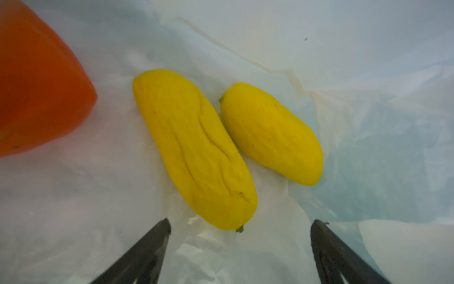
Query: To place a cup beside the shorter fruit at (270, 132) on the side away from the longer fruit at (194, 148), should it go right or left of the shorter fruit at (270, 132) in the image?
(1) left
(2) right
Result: 2
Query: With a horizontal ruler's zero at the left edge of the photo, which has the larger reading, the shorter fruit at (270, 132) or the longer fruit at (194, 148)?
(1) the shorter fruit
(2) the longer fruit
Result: 1
